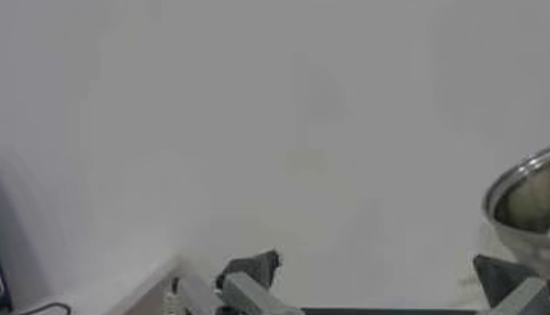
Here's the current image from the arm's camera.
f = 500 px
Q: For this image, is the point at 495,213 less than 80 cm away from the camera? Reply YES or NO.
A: YES
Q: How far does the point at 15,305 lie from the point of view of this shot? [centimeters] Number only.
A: 81.5
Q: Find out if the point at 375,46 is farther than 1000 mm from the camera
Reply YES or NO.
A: NO
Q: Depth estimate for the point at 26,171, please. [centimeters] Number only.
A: 80.3
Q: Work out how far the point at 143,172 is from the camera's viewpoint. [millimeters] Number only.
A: 763
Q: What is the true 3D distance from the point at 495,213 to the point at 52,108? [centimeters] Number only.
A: 64.1
